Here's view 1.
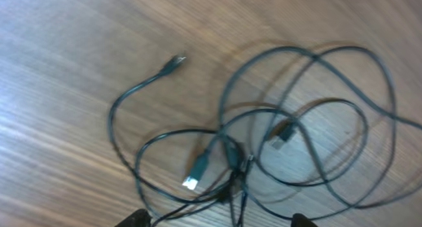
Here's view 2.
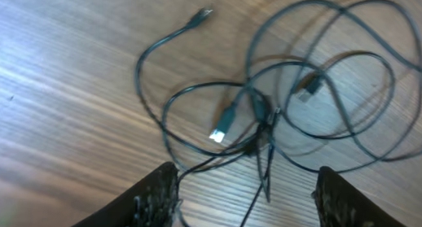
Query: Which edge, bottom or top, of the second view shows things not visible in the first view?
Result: Bottom
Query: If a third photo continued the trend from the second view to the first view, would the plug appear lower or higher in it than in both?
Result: Lower
